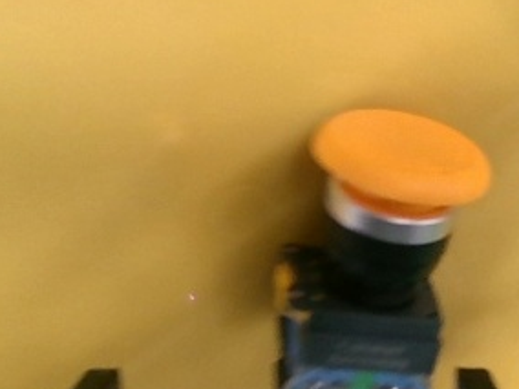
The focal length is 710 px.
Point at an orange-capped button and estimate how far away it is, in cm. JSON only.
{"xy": [401, 163], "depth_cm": 14.7}
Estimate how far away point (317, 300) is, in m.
0.159
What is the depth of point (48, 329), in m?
0.184
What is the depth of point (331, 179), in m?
0.155
